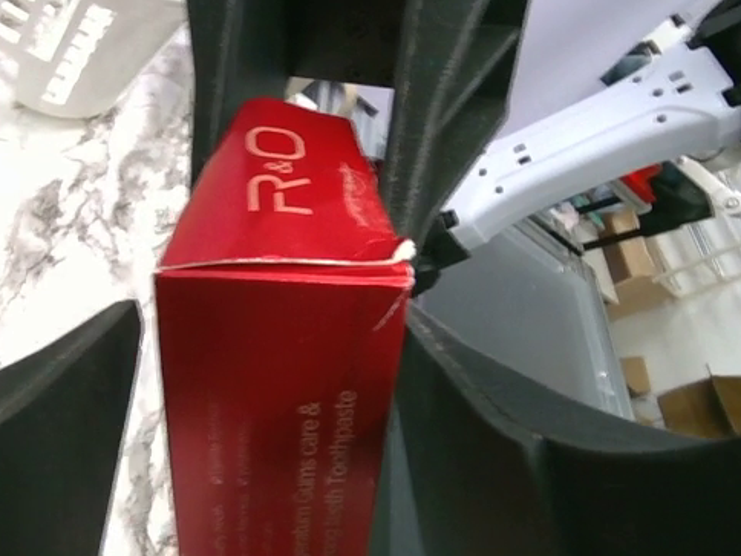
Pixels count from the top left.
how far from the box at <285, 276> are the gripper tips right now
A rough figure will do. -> 6cm.
